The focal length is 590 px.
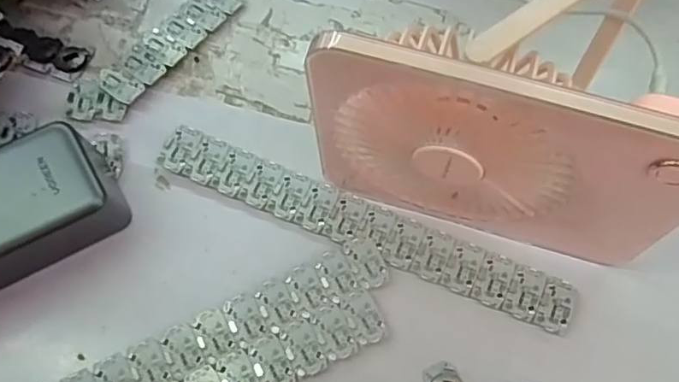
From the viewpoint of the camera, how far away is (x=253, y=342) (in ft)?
1.03

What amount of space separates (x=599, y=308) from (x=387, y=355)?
0.12 metres

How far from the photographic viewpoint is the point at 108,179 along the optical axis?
356 millimetres

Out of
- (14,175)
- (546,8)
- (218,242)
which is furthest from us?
(218,242)

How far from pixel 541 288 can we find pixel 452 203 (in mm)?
68

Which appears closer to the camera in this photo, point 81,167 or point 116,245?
point 81,167

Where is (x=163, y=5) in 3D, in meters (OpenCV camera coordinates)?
(-0.117, -0.123, 0.414)

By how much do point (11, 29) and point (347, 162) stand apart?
24.7 centimetres

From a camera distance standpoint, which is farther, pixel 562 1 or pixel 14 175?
pixel 14 175

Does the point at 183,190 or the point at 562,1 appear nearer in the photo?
the point at 562,1

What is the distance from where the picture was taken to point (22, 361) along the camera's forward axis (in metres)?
0.32

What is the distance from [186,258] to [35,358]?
0.09 m

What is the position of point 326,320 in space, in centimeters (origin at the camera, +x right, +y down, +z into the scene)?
(-0.7, 7.0, 31.7)

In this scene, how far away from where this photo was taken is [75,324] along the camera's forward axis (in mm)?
332

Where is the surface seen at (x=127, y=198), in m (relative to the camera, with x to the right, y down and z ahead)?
(-0.123, 0.005, 0.355)

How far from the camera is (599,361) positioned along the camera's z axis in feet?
0.99

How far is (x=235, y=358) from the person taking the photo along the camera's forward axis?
31.2 cm

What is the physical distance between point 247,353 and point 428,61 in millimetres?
180

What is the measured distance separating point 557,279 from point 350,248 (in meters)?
0.12

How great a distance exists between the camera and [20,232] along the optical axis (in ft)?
0.99

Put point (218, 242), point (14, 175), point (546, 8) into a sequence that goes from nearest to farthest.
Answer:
1. point (546, 8)
2. point (14, 175)
3. point (218, 242)

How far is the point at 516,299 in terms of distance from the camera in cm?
31.7

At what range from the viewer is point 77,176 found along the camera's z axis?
0.31 m
